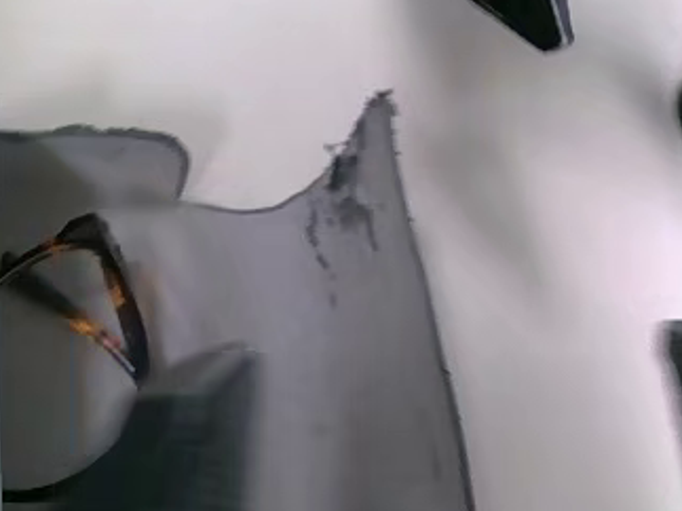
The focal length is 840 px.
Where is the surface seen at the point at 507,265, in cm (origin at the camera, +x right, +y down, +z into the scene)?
(4.9, 0.3, 24.2)

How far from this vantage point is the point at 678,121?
1.027ft

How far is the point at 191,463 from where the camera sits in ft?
0.23

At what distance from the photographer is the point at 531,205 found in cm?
26.2

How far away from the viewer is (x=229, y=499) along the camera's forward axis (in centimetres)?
8.2

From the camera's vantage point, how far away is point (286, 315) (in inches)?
8.03

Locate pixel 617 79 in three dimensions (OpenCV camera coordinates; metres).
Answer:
(0.108, -0.068, 0.324)

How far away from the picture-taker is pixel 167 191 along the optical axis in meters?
0.21

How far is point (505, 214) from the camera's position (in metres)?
0.26

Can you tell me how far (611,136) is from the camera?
0.30 m

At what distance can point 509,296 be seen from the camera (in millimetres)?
235
